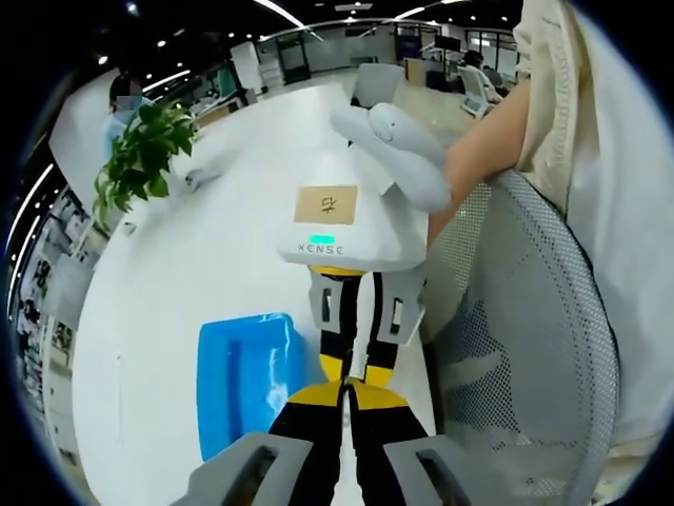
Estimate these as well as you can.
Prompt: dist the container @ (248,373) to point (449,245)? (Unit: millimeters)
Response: 292 millimeters

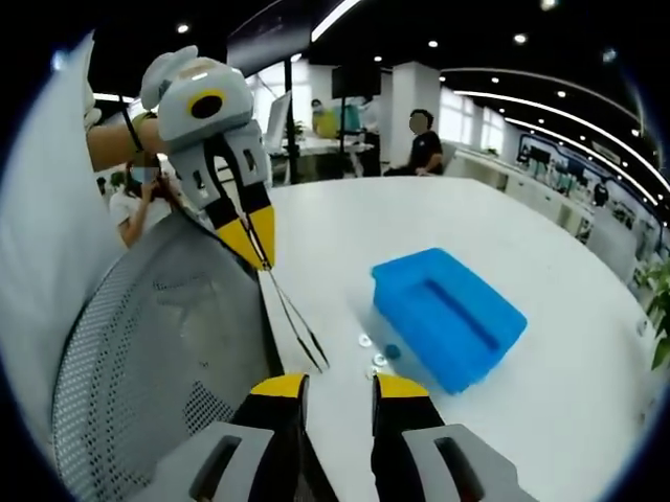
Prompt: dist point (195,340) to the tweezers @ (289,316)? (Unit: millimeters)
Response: 118 millimeters

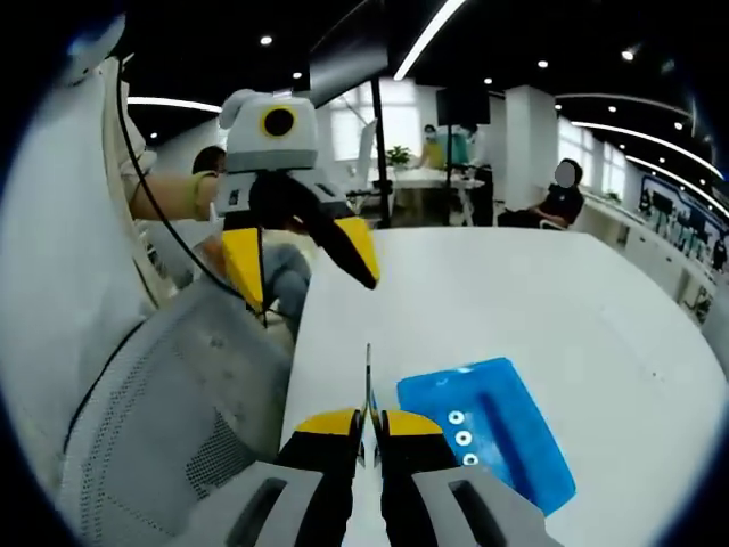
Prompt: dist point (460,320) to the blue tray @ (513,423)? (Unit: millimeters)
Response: 190 millimeters

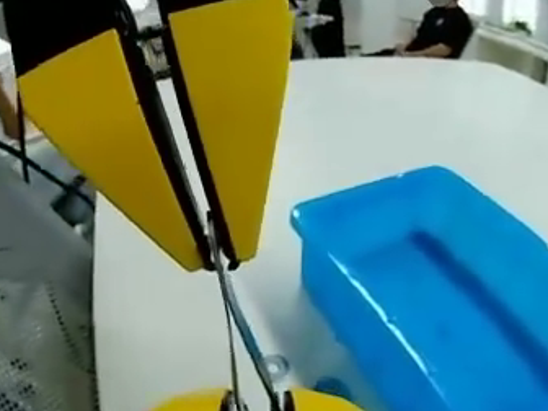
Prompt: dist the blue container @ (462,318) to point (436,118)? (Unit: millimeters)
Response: 350 millimeters

